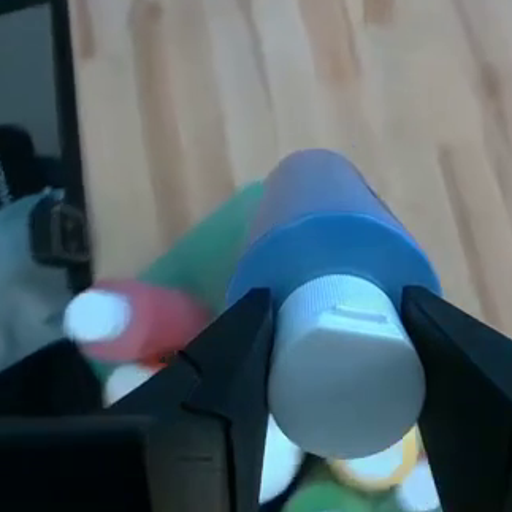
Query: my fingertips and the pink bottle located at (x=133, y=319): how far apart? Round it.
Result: Roughly 22 cm.
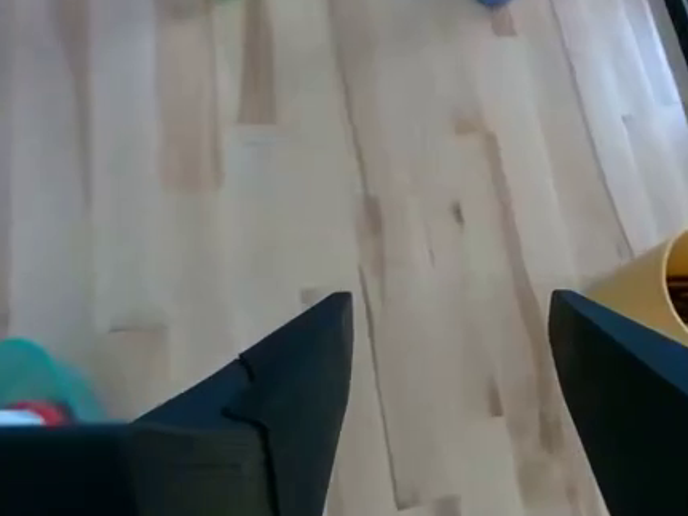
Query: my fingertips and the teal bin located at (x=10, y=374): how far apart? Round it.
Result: Roughly 31 cm.
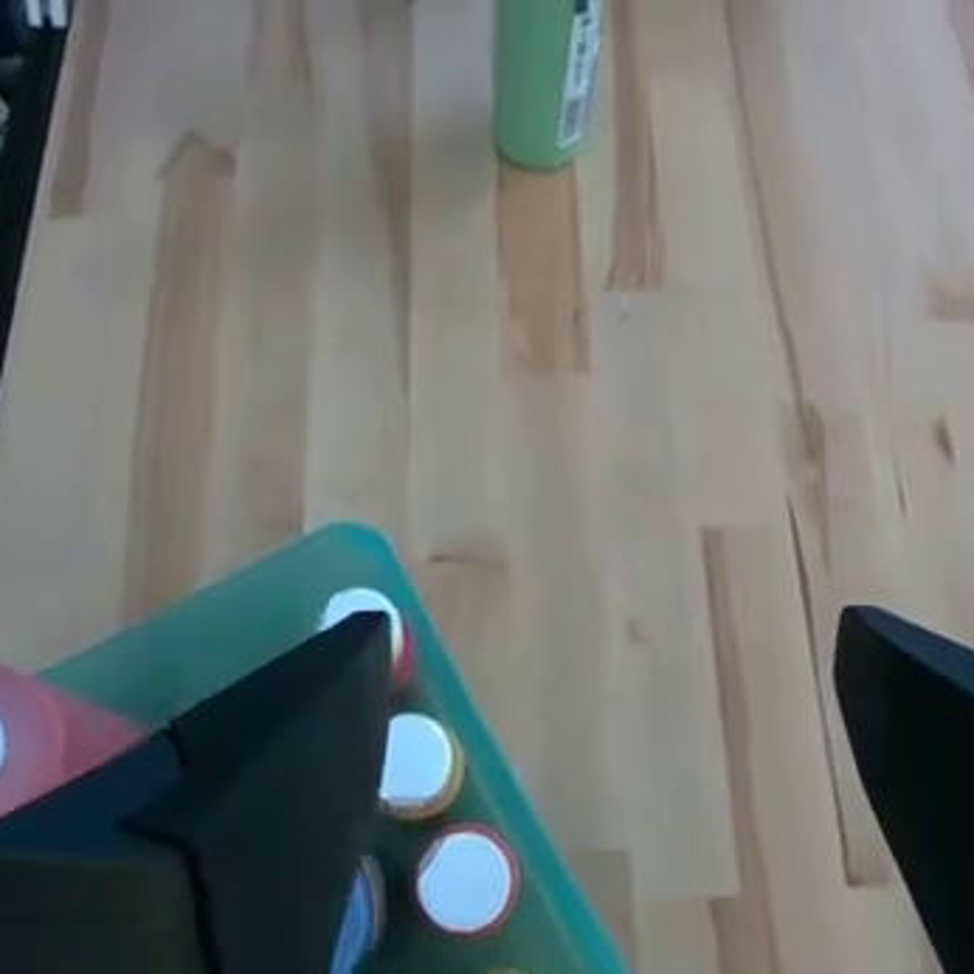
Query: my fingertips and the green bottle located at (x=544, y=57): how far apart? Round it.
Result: Roughly 39 cm.
